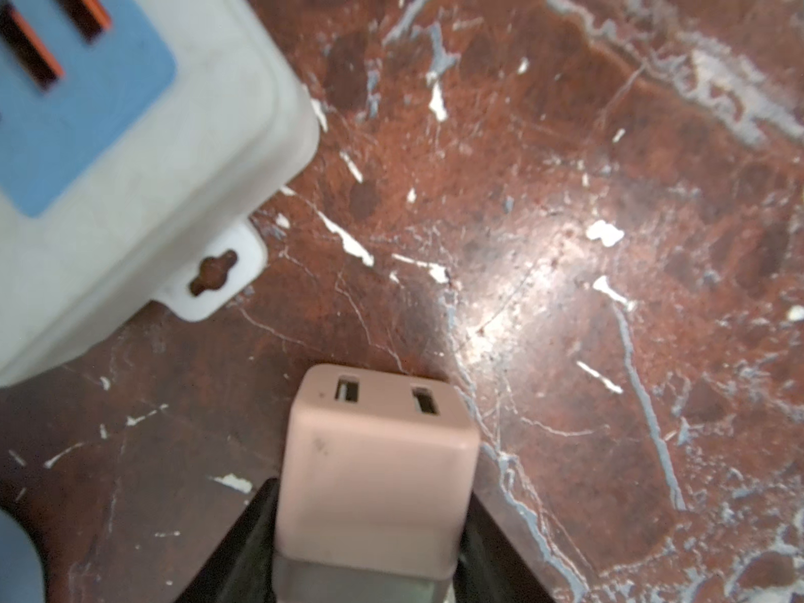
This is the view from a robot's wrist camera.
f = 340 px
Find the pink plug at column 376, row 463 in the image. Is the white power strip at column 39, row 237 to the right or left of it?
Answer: Left
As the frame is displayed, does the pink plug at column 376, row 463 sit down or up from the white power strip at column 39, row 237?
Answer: Down
